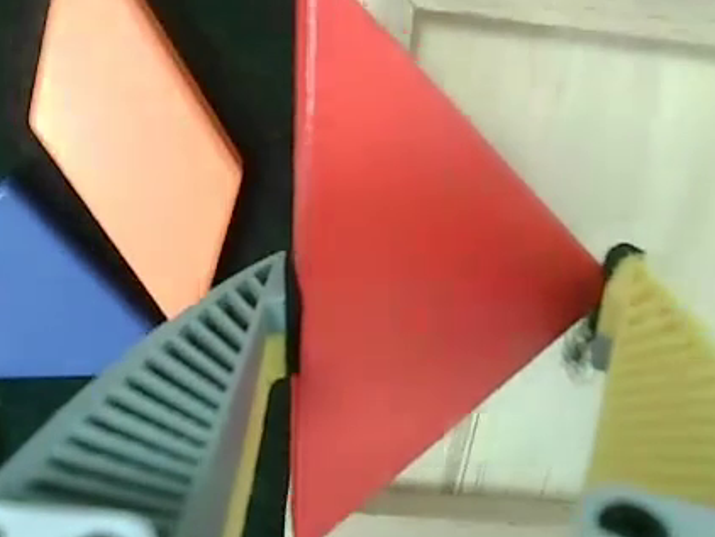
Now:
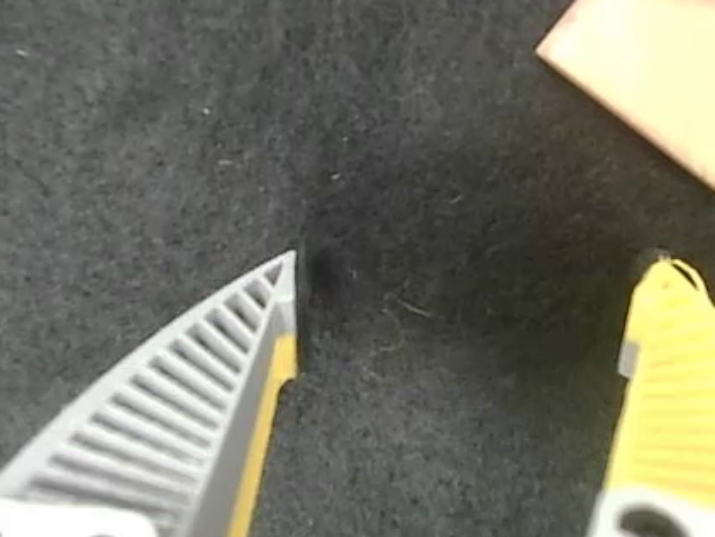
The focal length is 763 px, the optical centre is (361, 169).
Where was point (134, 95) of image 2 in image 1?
out of view
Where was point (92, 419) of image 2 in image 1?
on the gripper
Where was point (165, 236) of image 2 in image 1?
out of view
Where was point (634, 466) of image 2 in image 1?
on the gripper
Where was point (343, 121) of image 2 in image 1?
out of view
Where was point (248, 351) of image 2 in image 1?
on the gripper
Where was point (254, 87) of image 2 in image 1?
out of view
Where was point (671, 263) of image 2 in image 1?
out of view
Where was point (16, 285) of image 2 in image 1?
out of view
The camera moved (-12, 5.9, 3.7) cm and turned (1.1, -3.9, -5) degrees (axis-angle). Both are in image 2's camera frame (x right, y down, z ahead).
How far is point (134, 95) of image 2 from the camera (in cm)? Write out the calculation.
In image 1: out of view, so can't triangulate
Depth by eye ~ 12.2 cm
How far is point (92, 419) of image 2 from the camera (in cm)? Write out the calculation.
In image 1: it moves with the camera, so can't triangulate
Depth by eye ~ 8.9 cm
